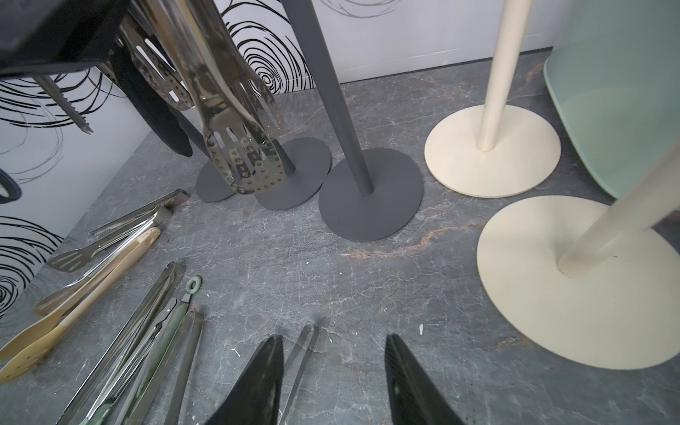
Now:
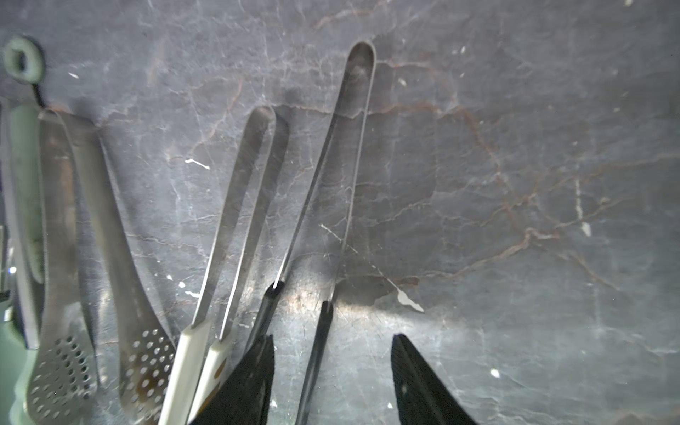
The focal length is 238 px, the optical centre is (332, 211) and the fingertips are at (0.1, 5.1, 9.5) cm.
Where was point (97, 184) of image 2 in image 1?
[190, 349]
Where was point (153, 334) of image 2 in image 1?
out of view
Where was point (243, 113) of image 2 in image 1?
[264, 333]
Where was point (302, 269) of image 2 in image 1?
out of view
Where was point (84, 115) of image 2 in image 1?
[202, 313]
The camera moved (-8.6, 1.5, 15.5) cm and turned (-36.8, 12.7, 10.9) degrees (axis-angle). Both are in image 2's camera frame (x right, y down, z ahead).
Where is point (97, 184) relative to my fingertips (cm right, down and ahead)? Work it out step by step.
Same point in image 1: (190, 349)
Lens distortion: small, but non-square pixels can throw off triangulation
Depth: about 13.9 cm
Right of the camera = (x - centre x) * depth / focal length = (97 - 332) * 13.9 / 238 = -13.7 cm
Down from the camera = (y - centre y) * depth / focal length = (184 - 211) * 13.9 / 238 = -1.6 cm
From the fingertips = (right, down, depth) - fingertips = (-13.7, -1.6, 13.9) - (0.1, 5.1, 9.5) = (-13.8, -6.7, 4.4) cm
Would the fingertips close on that exact spot? no
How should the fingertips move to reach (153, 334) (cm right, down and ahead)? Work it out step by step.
Same point in image 1: out of view, so can't triangulate
Depth: about 14.1 cm
Right of the camera: about -10.6 cm
Down from the camera: about 6.8 cm
From the fingertips = (right, down, depth) - fingertips = (-10.6, 6.8, 14.1) - (0.1, 5.1, 9.5) = (-10.7, 1.7, 4.6) cm
Would the fingertips close on that exact spot? no
